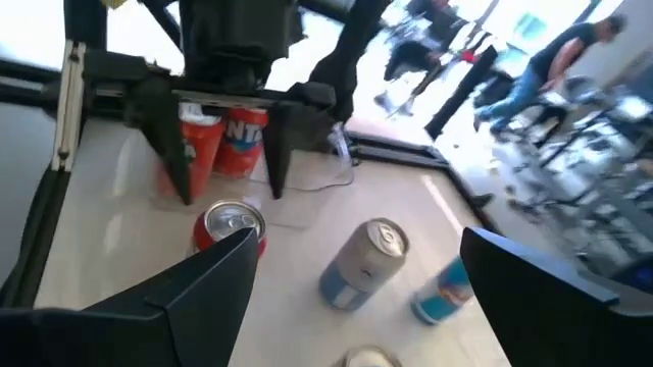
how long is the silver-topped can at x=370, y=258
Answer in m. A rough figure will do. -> 0.12 meters
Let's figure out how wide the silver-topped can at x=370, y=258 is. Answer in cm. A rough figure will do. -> 6 centimeters
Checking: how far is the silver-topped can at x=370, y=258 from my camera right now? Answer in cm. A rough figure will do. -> 34 centimeters
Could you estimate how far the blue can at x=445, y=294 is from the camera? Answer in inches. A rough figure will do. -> 17 inches
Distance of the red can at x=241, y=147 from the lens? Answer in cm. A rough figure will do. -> 44 centimeters
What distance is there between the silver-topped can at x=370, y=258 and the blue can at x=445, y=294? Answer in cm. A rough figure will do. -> 15 centimeters
